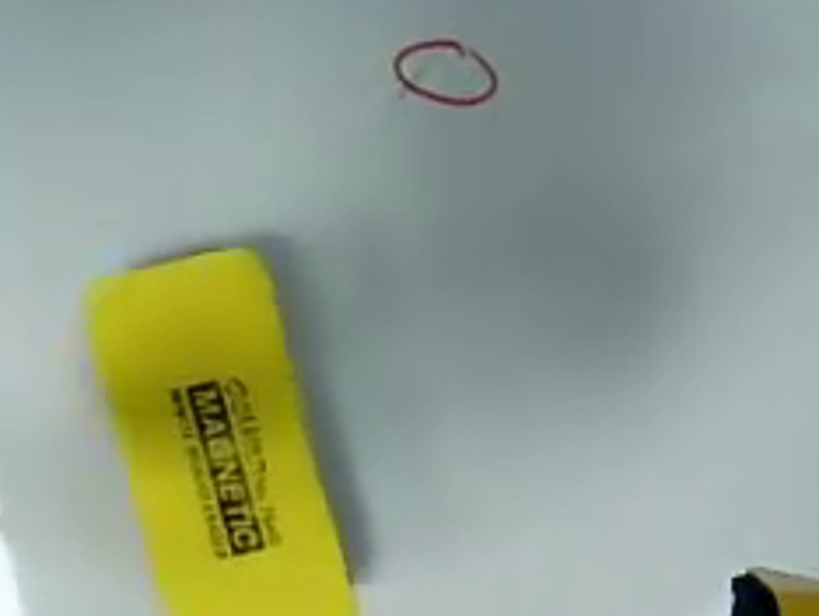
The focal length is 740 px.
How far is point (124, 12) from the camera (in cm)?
21.8
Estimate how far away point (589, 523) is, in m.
0.22
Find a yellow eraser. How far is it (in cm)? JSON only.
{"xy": [183, 334], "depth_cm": 18.5}
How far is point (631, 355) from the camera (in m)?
0.23
